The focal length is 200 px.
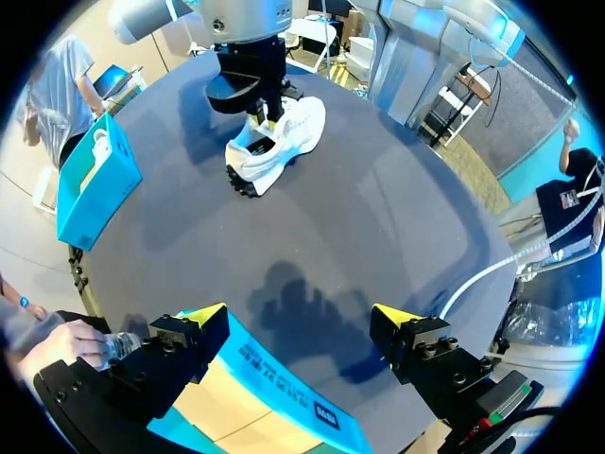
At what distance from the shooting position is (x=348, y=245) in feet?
1.208

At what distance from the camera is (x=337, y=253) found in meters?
0.363

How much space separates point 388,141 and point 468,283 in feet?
1.317

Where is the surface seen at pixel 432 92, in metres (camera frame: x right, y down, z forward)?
(0.546, -0.578, 0.539)

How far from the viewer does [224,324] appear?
101 mm

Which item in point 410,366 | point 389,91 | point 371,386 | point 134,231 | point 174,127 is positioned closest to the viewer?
point 410,366

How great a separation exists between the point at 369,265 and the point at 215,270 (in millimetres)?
291

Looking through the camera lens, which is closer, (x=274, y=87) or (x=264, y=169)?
(x=274, y=87)

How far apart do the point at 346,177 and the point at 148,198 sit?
480 millimetres

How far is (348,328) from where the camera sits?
0.324 m

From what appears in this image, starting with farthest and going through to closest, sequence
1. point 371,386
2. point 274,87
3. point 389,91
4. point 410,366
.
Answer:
point 389,91
point 371,386
point 274,87
point 410,366

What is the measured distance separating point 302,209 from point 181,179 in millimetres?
299

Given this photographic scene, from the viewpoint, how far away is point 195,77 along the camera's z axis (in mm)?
550

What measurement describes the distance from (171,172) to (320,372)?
554mm

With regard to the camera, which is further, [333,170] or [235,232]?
[333,170]

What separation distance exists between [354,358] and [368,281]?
152mm

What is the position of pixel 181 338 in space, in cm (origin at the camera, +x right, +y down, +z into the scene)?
(-4.4, 4.0, 5.7)

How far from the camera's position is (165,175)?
0.408 metres

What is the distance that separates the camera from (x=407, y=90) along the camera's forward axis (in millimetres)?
583

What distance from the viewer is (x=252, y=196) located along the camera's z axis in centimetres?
39.1

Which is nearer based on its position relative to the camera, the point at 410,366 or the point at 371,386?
the point at 410,366

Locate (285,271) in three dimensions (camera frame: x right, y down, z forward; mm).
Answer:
(-27, 72, 352)

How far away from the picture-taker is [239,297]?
0.336 meters
